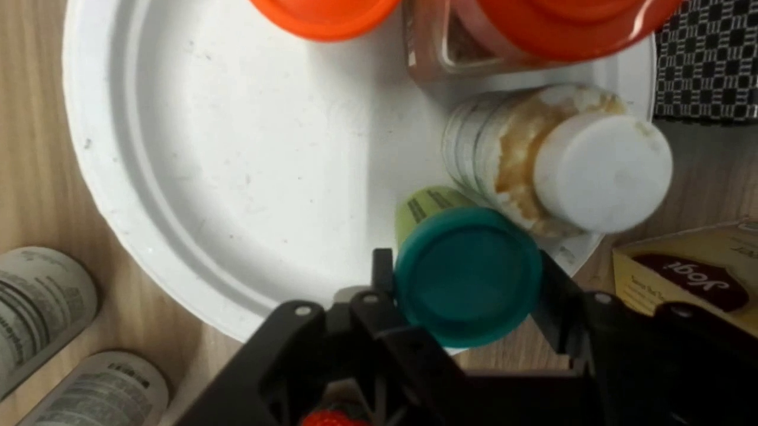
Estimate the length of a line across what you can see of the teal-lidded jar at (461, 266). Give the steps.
Real size: about 4.8 cm
Edge pixels: (395, 266), (541, 268)
Size in pixels = sqrt((541 - 395)^2 + (268 - 266)^2) = 146 px
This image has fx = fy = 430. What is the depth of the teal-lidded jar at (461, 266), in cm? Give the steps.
Depth = focal length * real size / size in pixels = 430 * 4.8 / 146 = 14.1 cm
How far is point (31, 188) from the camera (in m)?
0.185
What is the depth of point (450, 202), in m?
0.161
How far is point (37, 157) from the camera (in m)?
0.181
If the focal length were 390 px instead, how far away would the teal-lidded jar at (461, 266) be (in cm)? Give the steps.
Depth = focal length * real size / size in pixels = 390 * 4.8 / 146 = 12.8 cm
